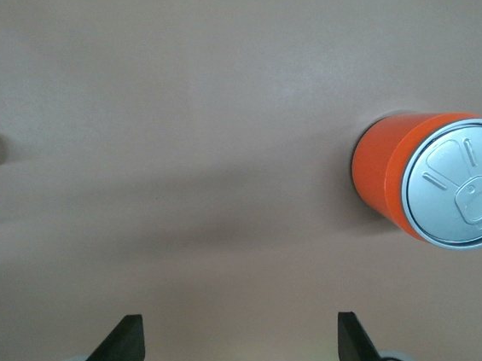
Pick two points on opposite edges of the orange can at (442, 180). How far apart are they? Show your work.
True span ≈ 16.7 cm
Opposite edges: (442, 113), (442, 246)
Span in pixels = 246 − 113 = 133 px
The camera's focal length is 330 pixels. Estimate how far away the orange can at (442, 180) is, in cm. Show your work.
Depth = focal length × true span ÷ span in pixels = 330 × 16.7 ÷ 133 = 41.4 cm
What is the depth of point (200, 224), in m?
0.624
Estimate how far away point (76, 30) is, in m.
0.544
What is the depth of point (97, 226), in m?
0.625
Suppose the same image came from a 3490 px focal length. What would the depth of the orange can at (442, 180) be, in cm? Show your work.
Depth = focal length × true span ÷ span in pixels = 3490 × 16.7 ÷ 133 = 438.2 cm
